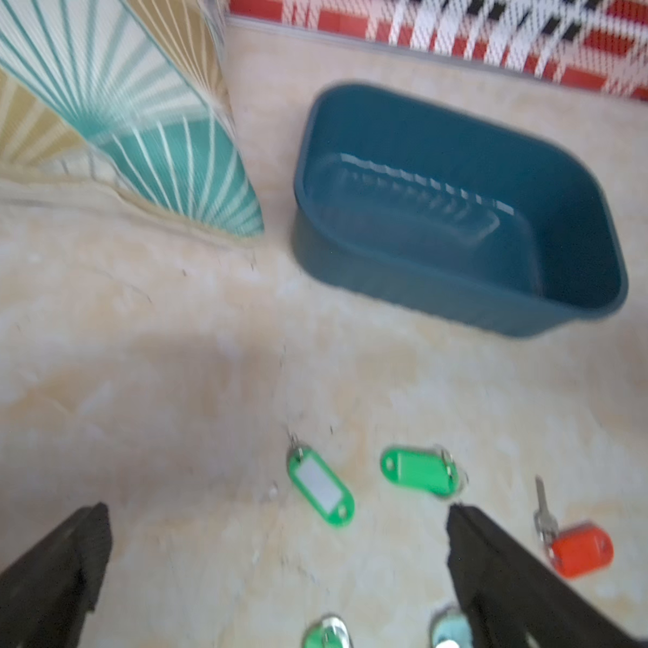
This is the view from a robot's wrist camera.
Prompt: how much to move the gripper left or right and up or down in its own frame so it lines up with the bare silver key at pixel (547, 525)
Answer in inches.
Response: Right: 7.1 in; down: 5.3 in.

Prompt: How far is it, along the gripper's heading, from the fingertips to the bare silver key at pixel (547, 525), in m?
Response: 0.096 m.

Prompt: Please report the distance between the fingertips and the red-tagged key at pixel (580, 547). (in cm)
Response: 25.8 cm.

